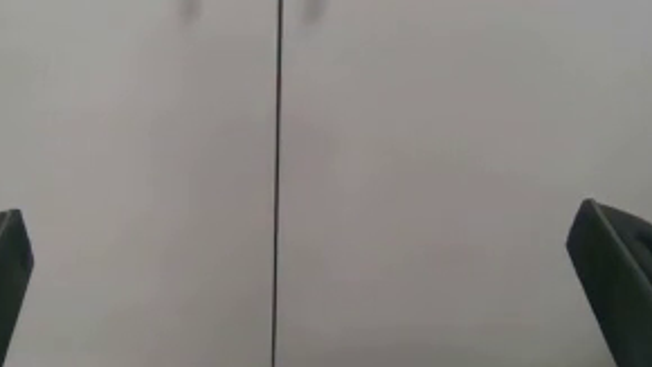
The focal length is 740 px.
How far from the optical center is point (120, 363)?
718 millimetres

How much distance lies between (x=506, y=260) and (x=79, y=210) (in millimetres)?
369

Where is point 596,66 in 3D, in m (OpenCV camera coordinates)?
(0.186, -0.079, 0.544)

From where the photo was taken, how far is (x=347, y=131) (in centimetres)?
56.8

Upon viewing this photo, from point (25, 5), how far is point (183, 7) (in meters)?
0.107

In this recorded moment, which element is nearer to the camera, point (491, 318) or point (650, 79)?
point (650, 79)

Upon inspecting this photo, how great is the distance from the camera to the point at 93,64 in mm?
522

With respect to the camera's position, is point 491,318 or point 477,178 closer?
point 477,178

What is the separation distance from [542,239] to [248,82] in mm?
286

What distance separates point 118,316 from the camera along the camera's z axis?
0.678 m

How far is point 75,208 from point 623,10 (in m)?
0.433

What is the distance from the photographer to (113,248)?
2.055 feet

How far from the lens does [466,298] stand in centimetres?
68.1

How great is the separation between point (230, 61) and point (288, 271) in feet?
0.688

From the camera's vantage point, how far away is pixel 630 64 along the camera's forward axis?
0.545 meters

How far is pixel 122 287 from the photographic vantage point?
655 millimetres

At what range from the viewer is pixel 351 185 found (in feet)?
1.965

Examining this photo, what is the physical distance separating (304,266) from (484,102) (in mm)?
209

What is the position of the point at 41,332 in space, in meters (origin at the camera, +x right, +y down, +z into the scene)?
(-0.280, 0.145, 0.684)

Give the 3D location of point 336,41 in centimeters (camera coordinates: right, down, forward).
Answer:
(0.5, -9.6, 52.3)
